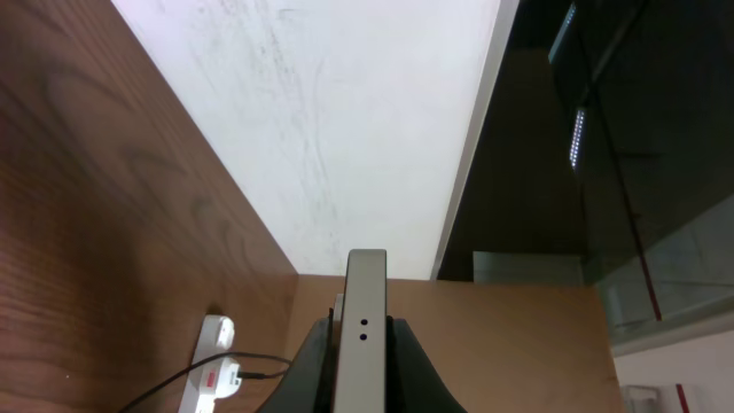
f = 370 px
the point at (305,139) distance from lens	506 mm.
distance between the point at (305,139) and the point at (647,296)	2737 mm.
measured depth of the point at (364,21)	335 mm.
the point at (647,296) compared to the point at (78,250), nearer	The point at (78,250).
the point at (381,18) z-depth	331 mm.
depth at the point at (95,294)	345 mm.
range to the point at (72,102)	308 mm.
